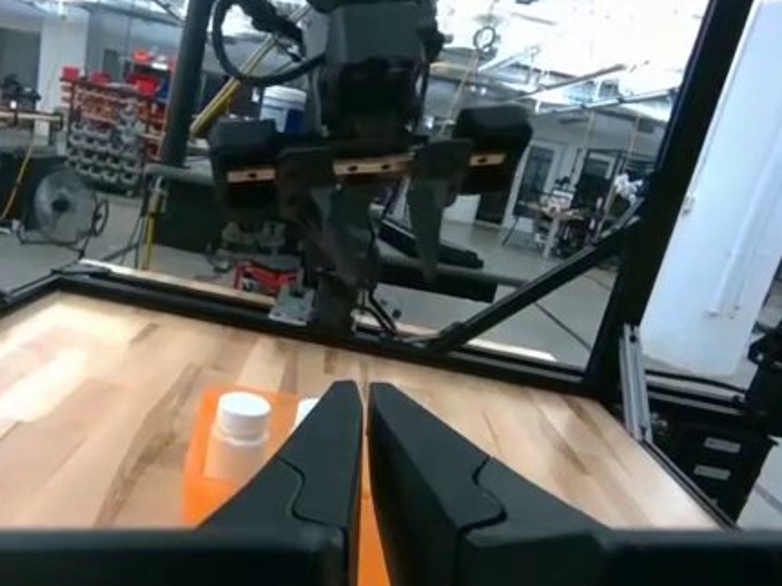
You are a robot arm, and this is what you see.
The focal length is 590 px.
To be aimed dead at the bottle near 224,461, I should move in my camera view down.
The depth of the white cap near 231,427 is 396 millimeters.
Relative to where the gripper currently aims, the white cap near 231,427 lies 65 millimeters left and 157 millimeters down.
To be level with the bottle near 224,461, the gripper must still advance 222 millimeters.
